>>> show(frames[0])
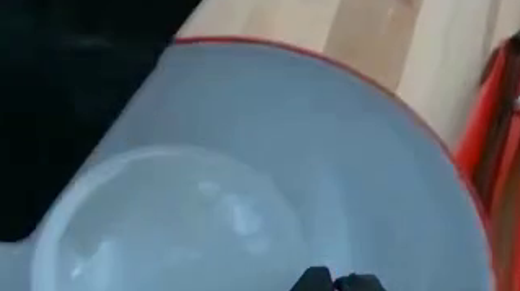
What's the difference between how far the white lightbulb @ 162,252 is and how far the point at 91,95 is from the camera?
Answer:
62 mm
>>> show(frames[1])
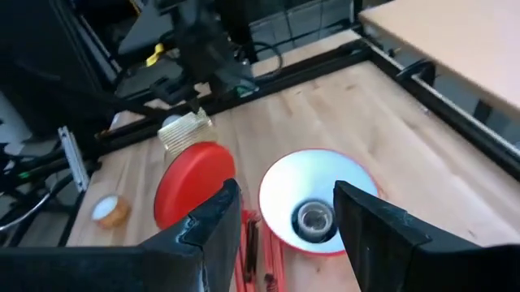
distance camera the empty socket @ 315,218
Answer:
319 mm
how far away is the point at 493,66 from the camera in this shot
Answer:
548 mm
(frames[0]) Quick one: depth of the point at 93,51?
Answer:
80 mm
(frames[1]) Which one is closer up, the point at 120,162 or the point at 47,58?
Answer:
the point at 120,162
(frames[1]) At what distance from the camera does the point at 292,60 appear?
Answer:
749 mm
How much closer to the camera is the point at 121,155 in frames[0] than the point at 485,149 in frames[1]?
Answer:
246 mm
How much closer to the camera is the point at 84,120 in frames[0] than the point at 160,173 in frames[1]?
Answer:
473 mm
